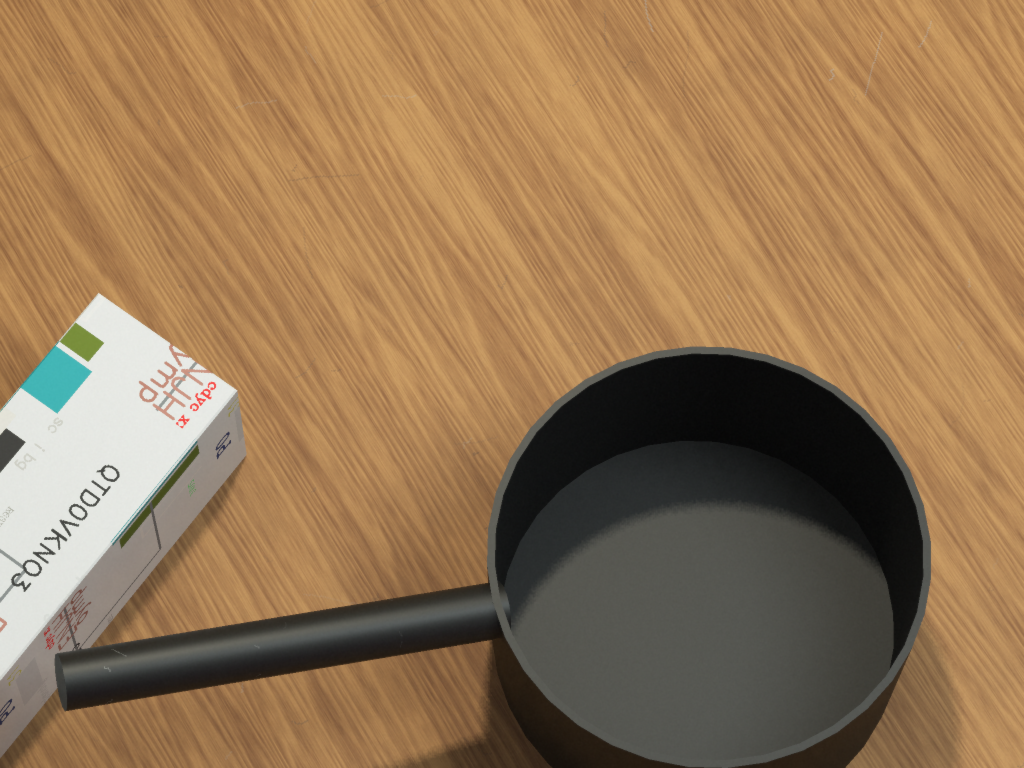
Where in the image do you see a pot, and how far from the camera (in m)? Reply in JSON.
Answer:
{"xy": [644, 579], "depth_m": 1.654}

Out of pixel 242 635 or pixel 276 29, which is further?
pixel 276 29

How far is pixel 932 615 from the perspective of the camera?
165.4 cm

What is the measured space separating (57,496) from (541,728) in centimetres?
20.9

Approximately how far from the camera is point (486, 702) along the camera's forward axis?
1638 mm

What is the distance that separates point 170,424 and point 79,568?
0.068 m

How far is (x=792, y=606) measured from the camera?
1.650 metres

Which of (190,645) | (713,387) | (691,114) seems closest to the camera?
(190,645)

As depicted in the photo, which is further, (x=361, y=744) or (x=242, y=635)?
(x=361, y=744)

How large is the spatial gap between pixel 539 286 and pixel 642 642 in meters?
0.162

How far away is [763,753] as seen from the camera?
162.8 centimetres

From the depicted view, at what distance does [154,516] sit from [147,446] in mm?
31

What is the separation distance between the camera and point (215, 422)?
5.271ft

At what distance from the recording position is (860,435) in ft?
5.238

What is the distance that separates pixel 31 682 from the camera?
63.04 inches

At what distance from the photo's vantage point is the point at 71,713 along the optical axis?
5.364 feet

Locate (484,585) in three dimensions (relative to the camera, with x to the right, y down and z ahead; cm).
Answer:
(-1.0, 7.7, 156.1)

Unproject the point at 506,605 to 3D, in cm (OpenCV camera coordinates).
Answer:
(-0.2, 8.4, 155.5)
